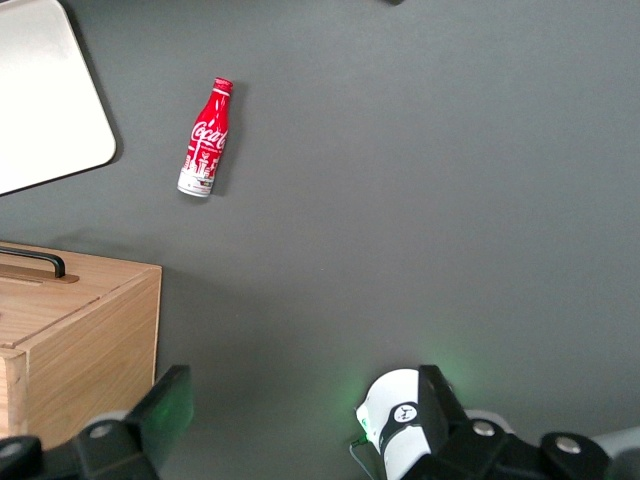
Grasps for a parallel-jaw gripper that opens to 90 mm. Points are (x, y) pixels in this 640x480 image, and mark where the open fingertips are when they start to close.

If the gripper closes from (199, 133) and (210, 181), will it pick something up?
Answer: No

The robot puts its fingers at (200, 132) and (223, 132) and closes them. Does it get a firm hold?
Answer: No

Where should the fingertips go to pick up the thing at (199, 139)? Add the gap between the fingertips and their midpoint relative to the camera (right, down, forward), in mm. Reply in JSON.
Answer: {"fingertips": [[190, 131], [231, 145]], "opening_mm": 69, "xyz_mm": [-184, -165, 624]}

